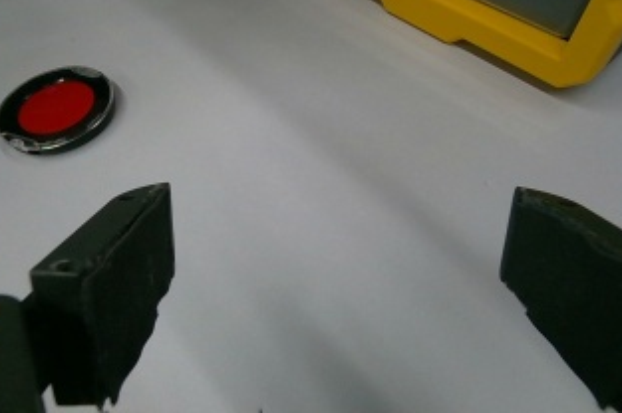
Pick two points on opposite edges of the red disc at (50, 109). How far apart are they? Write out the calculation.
Real size ~ 4.1 cm
Opposite edges: (18, 122), (92, 93)
Apparent size = sqrt((92 - 18)**2 + (122 - 93)**2) = 79 px
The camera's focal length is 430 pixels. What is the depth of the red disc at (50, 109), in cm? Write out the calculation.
Distance from the camera = focal length * real size / apparent size = 430 * 4.1 / 79 = 22.3 cm
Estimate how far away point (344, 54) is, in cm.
25.8
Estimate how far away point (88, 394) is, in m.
0.067
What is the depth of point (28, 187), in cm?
21.3
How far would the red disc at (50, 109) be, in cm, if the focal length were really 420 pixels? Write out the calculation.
Distance from the camera = focal length * real size / apparent size = 420 * 4.1 / 79 = 21.8 cm
